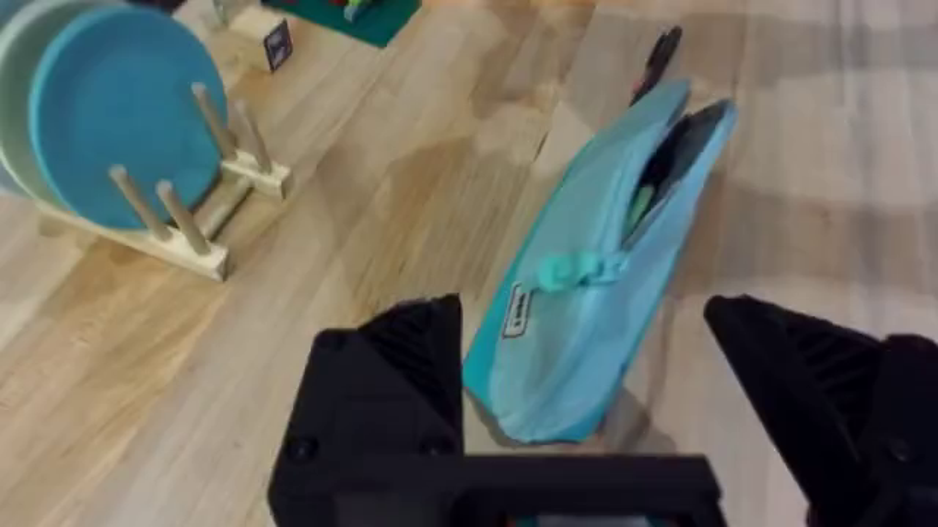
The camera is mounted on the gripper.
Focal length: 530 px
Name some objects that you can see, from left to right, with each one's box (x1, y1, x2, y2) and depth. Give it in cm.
1. blue plate: [29, 6, 227, 228]; 26.0 cm
2. wooden dish rack: [38, 83, 293, 281]; 29.3 cm
3. small wooden box: [229, 6, 293, 72]; 38.0 cm
4. light blue pencil case: [463, 82, 736, 442]; 23.7 cm
5. dark pen: [630, 26, 683, 105]; 45.4 cm

